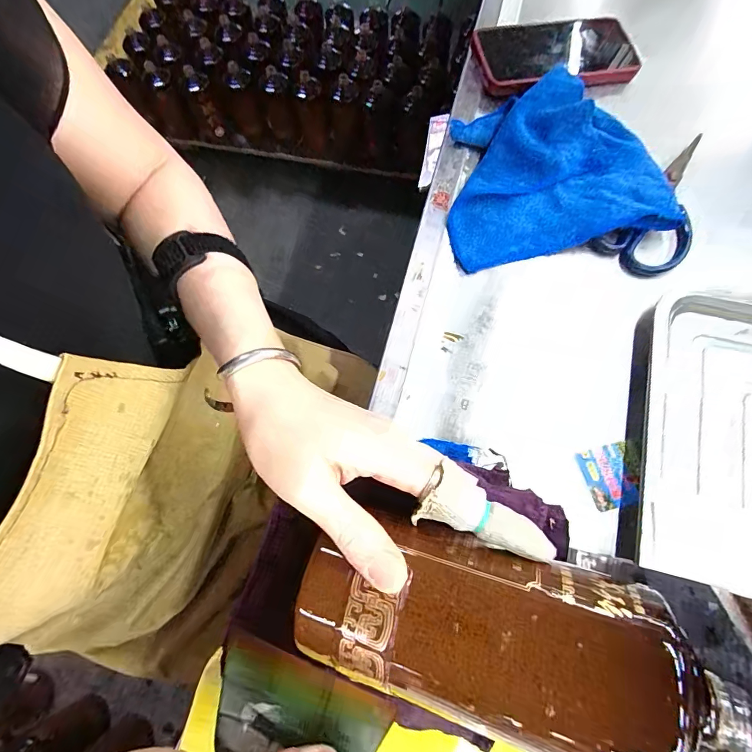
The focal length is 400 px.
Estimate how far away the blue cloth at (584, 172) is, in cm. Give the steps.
Edge pixels: (446, 221), (690, 221)
Actual span ≈ 22.3 cm
Span in pixels = 690 − 446 = 244 px
Depth = focal length × actual span / span in pixels = 400 × 22.3 / 244 = 36.6 cm
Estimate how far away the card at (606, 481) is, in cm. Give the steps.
Edge pixels: (598, 446), (619, 508)
Actual span ≈ 4.9 cm
Span in pixels = √((619 − 598)² + (508 − 446)²) = 65 px
Depth = focal length × actual span / span in pixels = 400 × 4.9 / 65 = 30.2 cm
